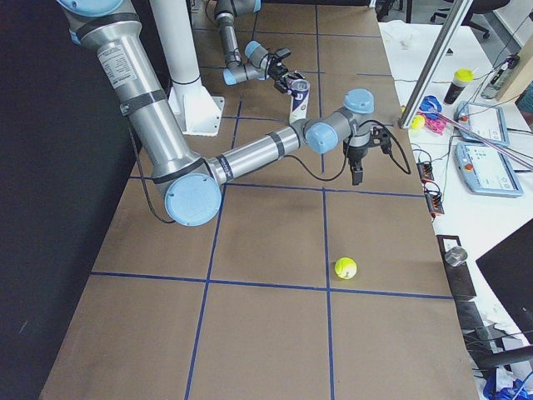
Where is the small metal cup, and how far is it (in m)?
(456, 256), 1.082 m
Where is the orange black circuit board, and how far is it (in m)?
(425, 168), 1.386 m
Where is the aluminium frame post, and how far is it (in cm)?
(455, 13), 102.3 cm
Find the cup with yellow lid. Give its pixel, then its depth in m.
(461, 77), 1.562 m
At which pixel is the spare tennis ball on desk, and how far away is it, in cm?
(417, 122), 154.9 cm
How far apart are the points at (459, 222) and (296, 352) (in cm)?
86.9
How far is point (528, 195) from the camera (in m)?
1.35
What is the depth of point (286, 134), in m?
0.86
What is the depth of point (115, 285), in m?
1.01
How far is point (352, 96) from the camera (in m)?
0.79
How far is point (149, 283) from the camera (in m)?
1.01
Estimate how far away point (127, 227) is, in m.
1.13
